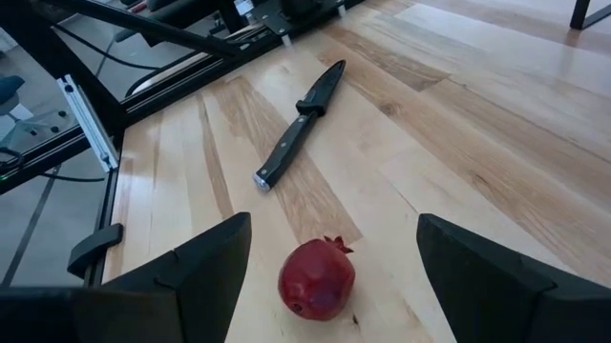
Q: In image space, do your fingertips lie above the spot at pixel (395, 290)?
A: Yes.
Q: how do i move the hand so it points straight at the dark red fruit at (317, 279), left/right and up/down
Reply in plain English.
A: Jog 0.5 cm to the left and 6.2 cm down.
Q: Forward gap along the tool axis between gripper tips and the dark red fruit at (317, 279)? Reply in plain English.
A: Roughly 4.8 cm.
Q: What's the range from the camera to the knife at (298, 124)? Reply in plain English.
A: Maybe 32.5 cm.
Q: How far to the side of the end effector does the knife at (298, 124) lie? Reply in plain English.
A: Probably 2.0 cm to the left.
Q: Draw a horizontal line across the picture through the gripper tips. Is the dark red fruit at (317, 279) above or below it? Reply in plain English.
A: In the picture, the dark red fruit at (317, 279) is below the gripper tips.
